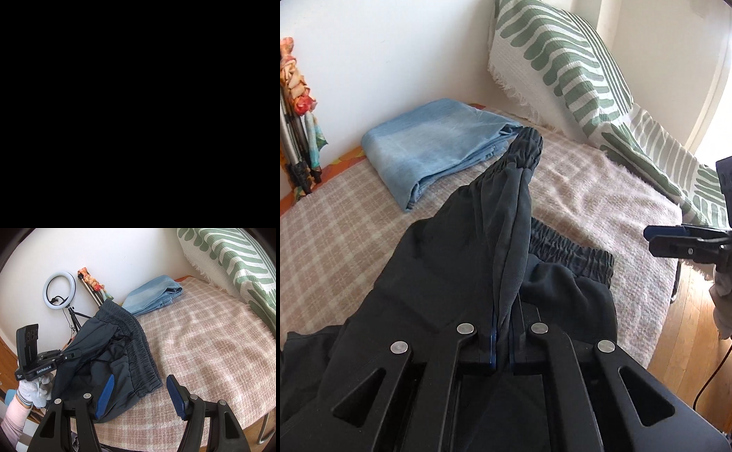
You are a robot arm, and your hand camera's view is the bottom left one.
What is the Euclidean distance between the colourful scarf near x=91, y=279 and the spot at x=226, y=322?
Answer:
About 581 millimeters.
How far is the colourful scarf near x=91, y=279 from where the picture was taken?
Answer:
About 418 millimeters.
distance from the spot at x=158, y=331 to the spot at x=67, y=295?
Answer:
About 630 millimeters.
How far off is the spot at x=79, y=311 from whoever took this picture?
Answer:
About 612 millimeters.
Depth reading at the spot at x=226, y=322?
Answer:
About 175 millimeters.
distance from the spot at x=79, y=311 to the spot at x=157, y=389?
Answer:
About 697 millimeters.
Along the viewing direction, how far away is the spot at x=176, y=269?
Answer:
About 439 millimeters.
